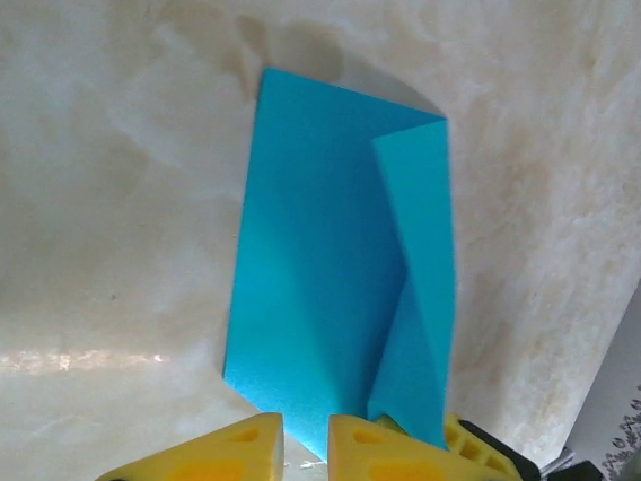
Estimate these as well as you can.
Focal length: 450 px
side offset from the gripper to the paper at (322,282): Right by 0.6 centimetres
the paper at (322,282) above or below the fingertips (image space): Above
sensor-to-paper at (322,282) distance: 16.9 centimetres
